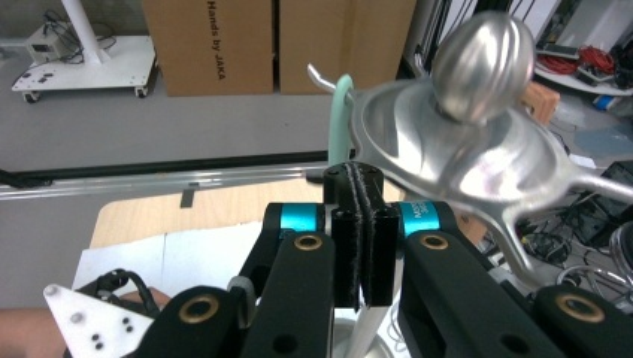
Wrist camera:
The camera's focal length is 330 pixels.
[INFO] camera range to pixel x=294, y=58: 182.1 cm
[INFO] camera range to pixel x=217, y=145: 161.1 cm
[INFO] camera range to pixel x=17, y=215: 125.1 cm
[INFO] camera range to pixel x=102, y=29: 216.8 cm
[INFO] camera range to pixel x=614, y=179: 120.9 cm
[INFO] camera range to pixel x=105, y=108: 176.3 cm
